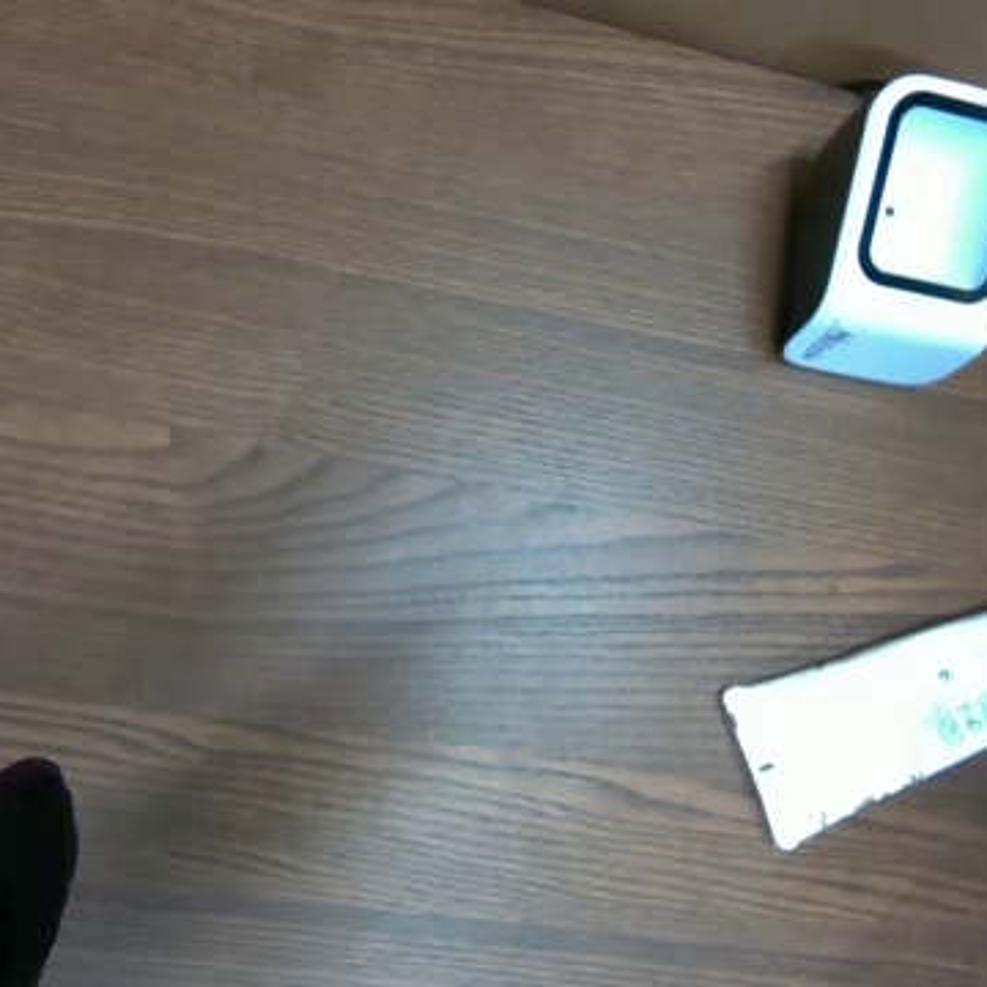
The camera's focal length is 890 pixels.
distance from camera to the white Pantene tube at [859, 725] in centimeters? 43.1cm.
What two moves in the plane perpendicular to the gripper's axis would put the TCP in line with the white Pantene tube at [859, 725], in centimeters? 16.1cm to the right and 21.7cm down.
